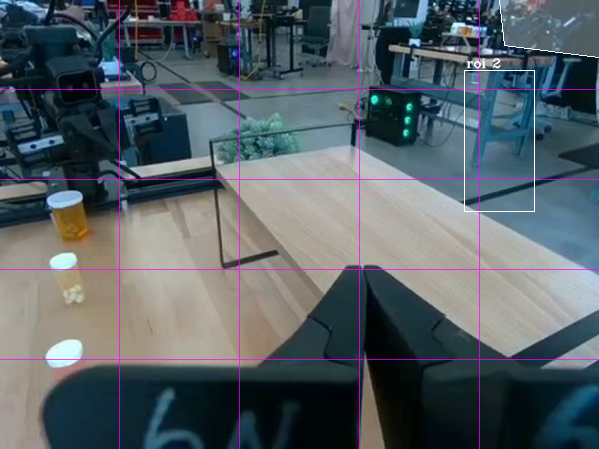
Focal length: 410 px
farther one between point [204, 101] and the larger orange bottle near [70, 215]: point [204, 101]
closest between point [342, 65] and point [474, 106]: point [474, 106]
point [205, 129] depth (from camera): 3.94 m
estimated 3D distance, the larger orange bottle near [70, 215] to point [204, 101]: 4.51 m
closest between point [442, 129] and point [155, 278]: point [155, 278]
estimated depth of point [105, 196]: 0.72 m
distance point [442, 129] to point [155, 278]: 4.28 m
